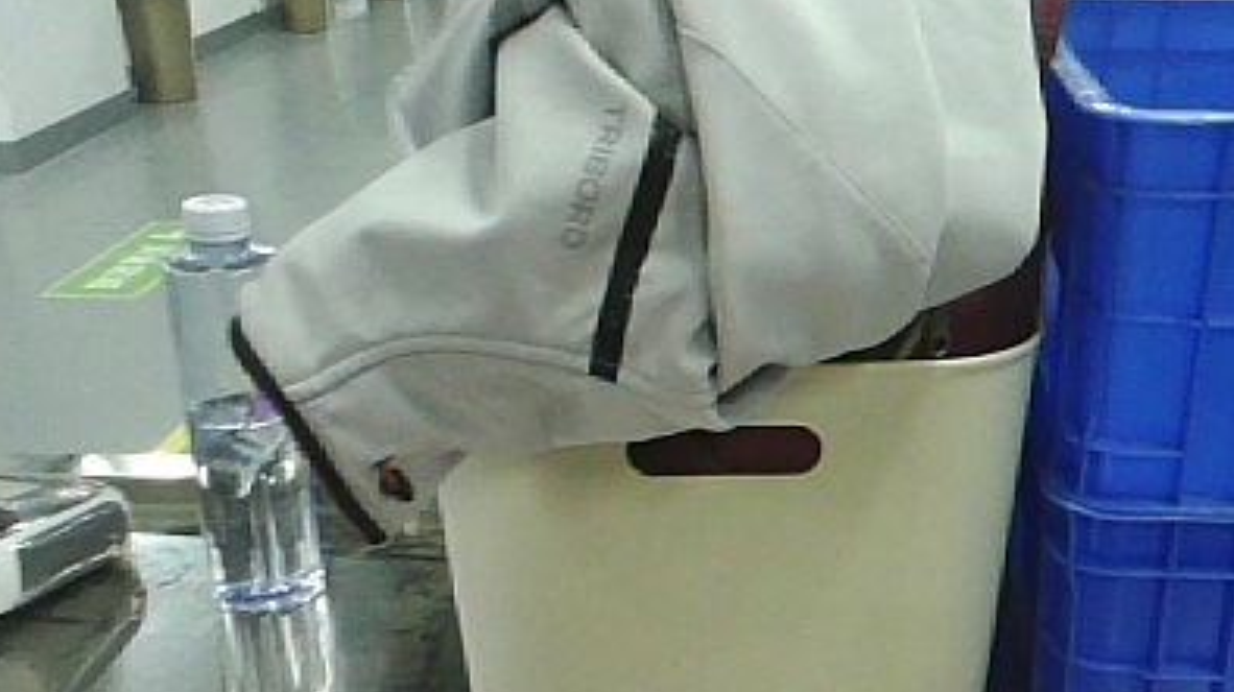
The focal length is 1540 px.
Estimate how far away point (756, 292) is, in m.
0.484
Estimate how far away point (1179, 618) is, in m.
0.651
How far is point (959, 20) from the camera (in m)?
0.544
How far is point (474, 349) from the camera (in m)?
0.491
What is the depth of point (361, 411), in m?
0.499
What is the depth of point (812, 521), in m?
0.618
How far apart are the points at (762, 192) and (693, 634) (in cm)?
22.0
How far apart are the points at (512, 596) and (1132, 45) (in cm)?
46.9
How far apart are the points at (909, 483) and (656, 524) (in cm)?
10.2
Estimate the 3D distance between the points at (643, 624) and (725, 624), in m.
0.034
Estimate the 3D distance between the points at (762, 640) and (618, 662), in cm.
6.1
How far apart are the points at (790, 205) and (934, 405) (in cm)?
13.6
